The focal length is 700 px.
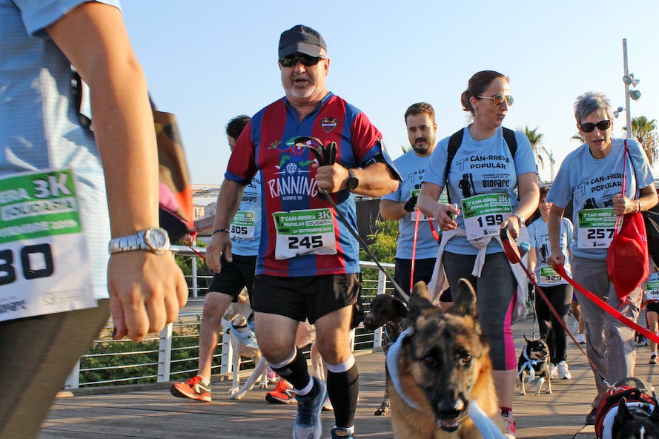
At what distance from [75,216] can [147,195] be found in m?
0.15

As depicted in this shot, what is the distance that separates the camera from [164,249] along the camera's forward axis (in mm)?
1444

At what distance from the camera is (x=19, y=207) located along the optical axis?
1.42 metres

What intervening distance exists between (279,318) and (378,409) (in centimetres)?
224

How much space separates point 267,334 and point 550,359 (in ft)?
15.7

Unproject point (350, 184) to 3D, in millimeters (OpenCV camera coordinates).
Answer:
(124, -199, 3999)

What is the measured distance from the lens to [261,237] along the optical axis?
438cm

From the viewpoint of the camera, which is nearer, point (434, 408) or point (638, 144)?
point (434, 408)

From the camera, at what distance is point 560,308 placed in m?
7.71

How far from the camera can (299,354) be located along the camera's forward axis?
14.6 feet

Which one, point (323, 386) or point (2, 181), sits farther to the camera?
point (323, 386)

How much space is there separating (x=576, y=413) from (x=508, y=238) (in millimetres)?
2251

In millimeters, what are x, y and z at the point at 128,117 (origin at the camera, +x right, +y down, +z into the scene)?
(-407, -206, 1452)

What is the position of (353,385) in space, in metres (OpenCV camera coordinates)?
(0.15, 1.01, 4.22)

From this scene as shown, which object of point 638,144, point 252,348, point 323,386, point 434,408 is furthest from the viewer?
point 252,348

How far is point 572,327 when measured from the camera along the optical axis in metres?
16.1

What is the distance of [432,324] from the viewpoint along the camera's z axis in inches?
120

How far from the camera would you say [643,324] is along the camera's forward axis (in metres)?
14.1

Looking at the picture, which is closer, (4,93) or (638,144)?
(4,93)

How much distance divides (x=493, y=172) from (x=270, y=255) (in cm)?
168

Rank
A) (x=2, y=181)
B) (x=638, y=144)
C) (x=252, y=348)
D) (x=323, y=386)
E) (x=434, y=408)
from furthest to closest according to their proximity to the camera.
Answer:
(x=252, y=348), (x=638, y=144), (x=323, y=386), (x=434, y=408), (x=2, y=181)

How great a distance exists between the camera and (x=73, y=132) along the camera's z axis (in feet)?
5.15

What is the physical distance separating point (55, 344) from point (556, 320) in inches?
275
